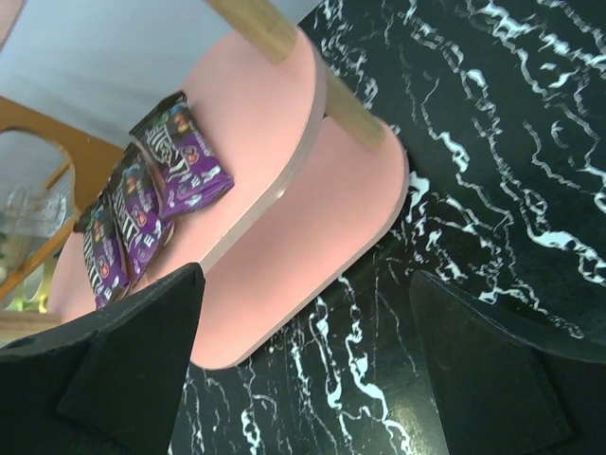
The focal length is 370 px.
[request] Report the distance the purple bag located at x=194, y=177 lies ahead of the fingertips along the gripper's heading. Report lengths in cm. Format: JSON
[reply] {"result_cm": 12.8}
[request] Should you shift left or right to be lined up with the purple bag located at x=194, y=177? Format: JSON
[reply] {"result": "left"}
